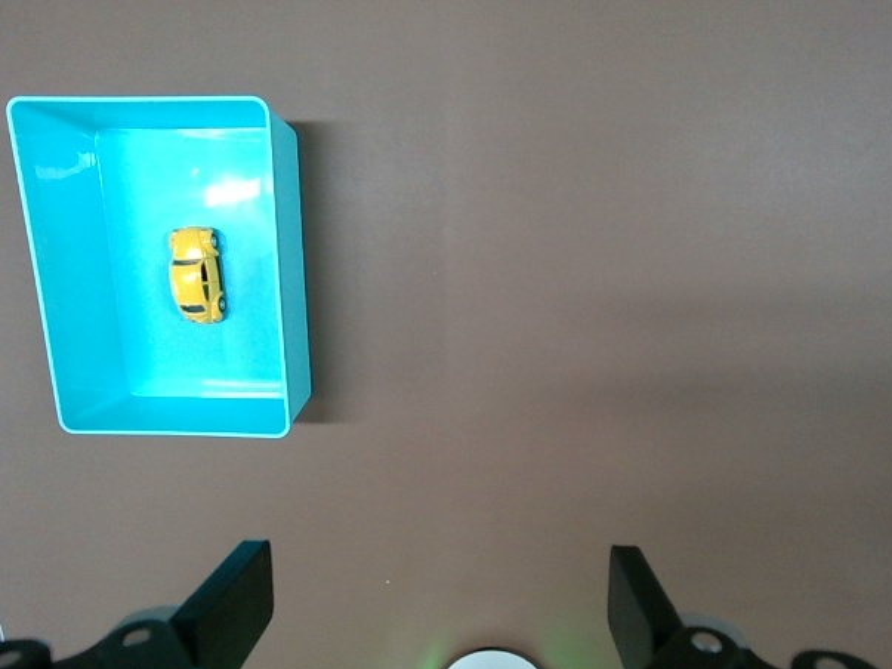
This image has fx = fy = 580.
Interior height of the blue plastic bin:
9.2 centimetres
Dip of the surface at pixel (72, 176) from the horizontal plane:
85°
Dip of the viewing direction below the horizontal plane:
79°
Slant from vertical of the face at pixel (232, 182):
90°
